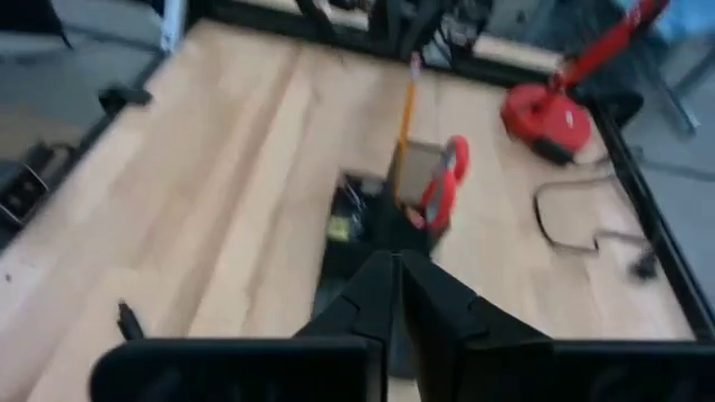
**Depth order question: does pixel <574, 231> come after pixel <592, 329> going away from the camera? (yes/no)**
Yes.

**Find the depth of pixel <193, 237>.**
About 367 mm.

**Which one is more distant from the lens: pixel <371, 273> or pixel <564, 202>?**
Pixel <564, 202>.

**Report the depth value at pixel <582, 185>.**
About 526 mm.

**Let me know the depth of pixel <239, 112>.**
About 489 mm.

